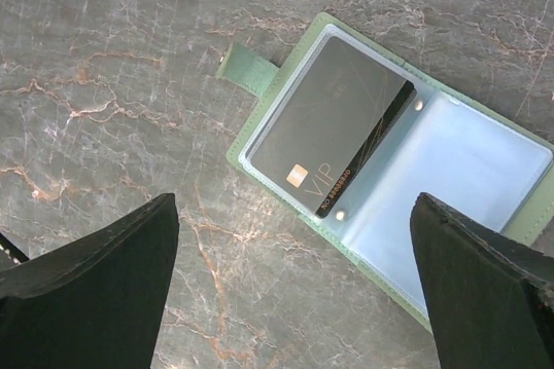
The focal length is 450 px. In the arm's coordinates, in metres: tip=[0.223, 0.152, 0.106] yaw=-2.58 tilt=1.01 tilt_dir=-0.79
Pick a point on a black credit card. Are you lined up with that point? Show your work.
Black credit card: pixel (317, 142)
Where the gripper would land if lowered straight down: (352, 196)
Error right in the image ≈ -0.018 m
Error up in the image ≈ 0.030 m
Image right, in the arm's axes = (cos(yaw), sin(yaw)) = (cos(-2.58), sin(-2.58)) = (-0.846, -0.533)
Image up, in the arm's axes = (-sin(yaw), cos(yaw)) = (0.533, -0.846)
Move = error right · image right + error up · image up = -0.018 · (-0.846, -0.533) + 0.030 · (0.533, -0.846) = (0.031, -0.016) m
Goal = tip + move = (0.223, 0.152) + (0.031, -0.016) = (0.254, 0.136) m
Distance to move = √(0.031² + (-0.016)²) = 0.035 m
Lined up (within 0.02 m)? 0.035 ≥ 0.02, so no
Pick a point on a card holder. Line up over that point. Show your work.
Card holder: pixel (369, 234)
Where the gripper would land if lowered straight down: (352, 196)
Error right in the image ≈ 0.009 m
Error up in the image ≈ -0.019 m
Image right, in the arm's axes = (cos(yaw), sin(yaw)) = (cos(-2.58), sin(-2.58)) = (-0.846, -0.533)
Image up, in the arm's axes = (-sin(yaw), cos(yaw)) = (0.533, -0.846)
Move = error right · image right + error up · image up = 0.009 · (-0.846, -0.533) + (-0.019) · (0.533, -0.846) = (-0.018, 0.011) m
Goal = tip + move = (0.223, 0.152) + (-0.018, 0.011) = (0.205, 0.163) m
Distance to move = √((-0.018)² + 0.011²) = 0.021 m
Lined up before moving (within 0.02 m)? 0.021 ≥ 0.02, so no
